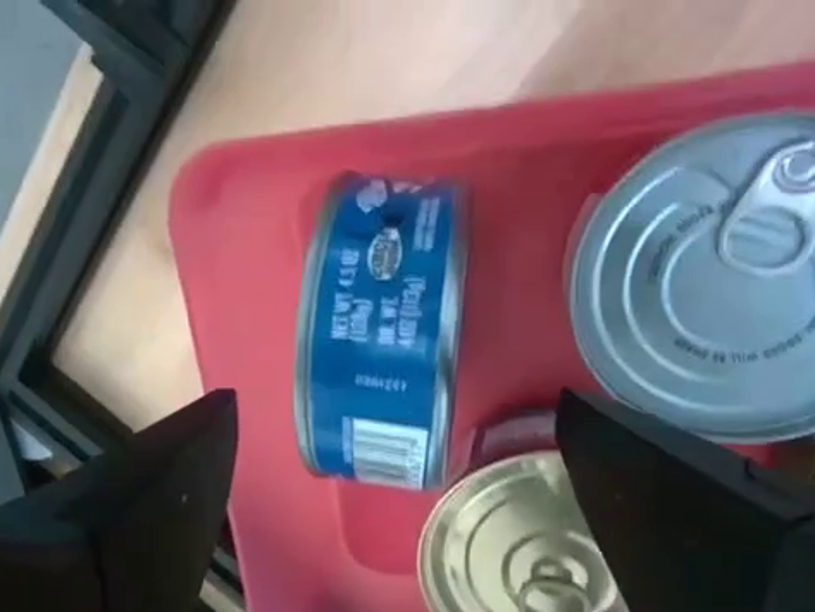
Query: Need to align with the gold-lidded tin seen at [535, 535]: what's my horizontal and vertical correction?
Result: right 1.7 inches, down 2.6 inches
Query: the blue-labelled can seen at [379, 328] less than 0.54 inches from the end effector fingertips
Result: no
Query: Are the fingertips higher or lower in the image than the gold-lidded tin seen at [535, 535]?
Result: higher
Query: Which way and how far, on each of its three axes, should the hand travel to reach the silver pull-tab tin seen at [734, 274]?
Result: right 3.6 inches, up 0.6 inches, forward 1.9 inches
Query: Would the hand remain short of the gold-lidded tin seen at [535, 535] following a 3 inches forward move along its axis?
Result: no
